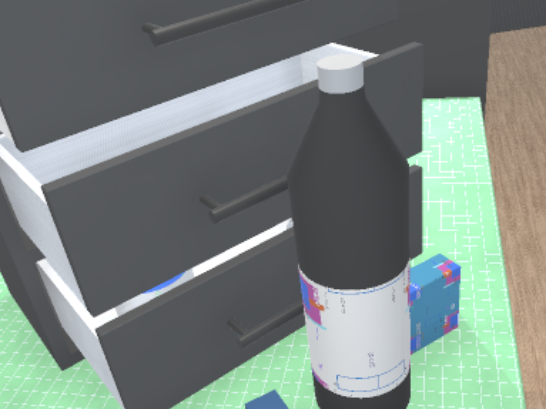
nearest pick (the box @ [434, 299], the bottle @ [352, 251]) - the bottle
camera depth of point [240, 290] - 56 centimeters
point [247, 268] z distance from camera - 56 centimeters
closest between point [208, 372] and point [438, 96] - point [208, 372]
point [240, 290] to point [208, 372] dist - 8 centimeters
